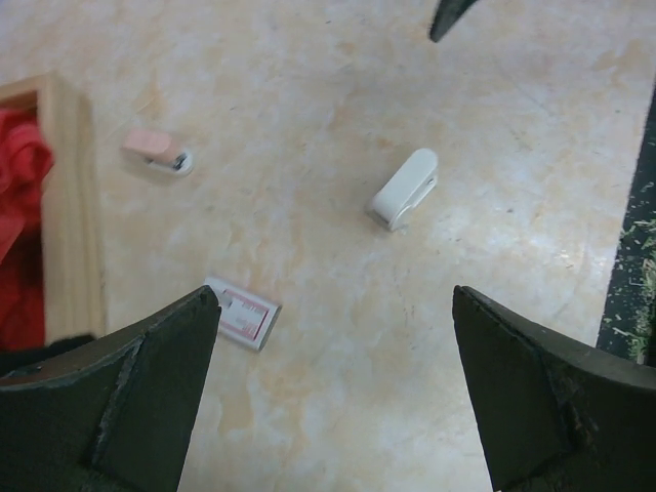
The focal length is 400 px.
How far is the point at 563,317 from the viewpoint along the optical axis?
12.01 inches

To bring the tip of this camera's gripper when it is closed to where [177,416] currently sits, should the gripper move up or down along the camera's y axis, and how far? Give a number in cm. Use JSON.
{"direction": "down", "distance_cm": 2.9}

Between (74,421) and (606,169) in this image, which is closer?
(74,421)

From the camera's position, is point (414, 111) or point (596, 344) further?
point (414, 111)

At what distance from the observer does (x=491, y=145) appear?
349mm

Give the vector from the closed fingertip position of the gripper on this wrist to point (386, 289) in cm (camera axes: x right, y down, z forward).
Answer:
(4.3, 1.6, 17.9)

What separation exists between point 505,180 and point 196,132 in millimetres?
291

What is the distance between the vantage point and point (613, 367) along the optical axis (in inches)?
2.96

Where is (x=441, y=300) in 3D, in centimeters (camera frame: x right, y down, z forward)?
(8.6, 4.3, 32.0)

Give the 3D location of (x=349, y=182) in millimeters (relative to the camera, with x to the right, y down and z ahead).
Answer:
(14, -57, 357)

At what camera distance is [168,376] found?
0.349 feet

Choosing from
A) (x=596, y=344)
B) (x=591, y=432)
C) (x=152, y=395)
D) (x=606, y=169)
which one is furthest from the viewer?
(x=606, y=169)

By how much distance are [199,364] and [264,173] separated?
263 mm

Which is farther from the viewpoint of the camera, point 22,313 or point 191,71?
point 191,71

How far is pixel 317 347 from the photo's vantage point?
1.059 ft

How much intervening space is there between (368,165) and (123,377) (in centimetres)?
30.2

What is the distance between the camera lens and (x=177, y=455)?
0.368ft

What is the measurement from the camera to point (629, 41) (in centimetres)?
35.9

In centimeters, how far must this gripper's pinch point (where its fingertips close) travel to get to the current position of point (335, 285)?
18.5

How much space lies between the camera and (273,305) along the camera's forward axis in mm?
323

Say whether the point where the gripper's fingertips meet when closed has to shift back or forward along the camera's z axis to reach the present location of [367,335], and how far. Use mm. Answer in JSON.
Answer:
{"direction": "forward", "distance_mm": 171}

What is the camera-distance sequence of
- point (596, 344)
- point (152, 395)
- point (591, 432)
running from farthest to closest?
point (596, 344) → point (152, 395) → point (591, 432)

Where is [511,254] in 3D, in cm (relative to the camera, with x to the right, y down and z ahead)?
(14.5, 0.6, 32.3)

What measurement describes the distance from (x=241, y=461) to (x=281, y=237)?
0.597ft

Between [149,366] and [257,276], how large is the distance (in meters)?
0.250

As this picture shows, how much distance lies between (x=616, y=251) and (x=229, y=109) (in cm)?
36.5

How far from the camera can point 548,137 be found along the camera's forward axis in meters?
0.345
